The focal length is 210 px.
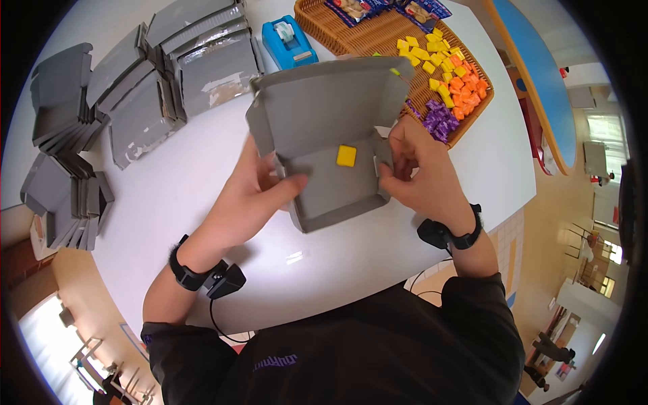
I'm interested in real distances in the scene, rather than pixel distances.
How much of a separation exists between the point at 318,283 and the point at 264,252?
0.321 feet

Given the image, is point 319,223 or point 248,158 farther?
point 319,223

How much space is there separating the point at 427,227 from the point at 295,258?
0.205m

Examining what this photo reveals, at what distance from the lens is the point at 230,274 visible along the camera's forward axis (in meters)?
0.247

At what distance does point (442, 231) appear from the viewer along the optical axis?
0.264m

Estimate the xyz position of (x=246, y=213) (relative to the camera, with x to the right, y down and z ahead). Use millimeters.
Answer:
(-67, 3, 189)

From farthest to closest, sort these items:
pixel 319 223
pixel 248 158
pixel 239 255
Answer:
1. pixel 239 255
2. pixel 319 223
3. pixel 248 158

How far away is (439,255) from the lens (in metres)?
0.329

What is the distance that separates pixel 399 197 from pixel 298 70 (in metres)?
0.175

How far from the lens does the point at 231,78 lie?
229 mm

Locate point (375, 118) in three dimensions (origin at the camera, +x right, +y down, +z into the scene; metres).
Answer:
(0.064, -0.103, 0.209)

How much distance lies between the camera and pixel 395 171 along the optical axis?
0.254m

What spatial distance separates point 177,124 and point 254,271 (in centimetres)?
26.2

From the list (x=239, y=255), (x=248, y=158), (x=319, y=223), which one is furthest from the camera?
(x=239, y=255)

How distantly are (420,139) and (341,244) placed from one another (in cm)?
19.0

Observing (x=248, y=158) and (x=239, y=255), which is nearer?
(x=248, y=158)

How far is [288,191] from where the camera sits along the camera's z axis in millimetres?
203

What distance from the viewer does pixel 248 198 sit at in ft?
0.624

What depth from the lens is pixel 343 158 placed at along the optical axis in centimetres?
24.5

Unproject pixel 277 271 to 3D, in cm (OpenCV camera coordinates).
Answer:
(-6.3, 9.5, 31.2)

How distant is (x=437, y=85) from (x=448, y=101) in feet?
0.113

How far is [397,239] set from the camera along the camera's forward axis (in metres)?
0.315
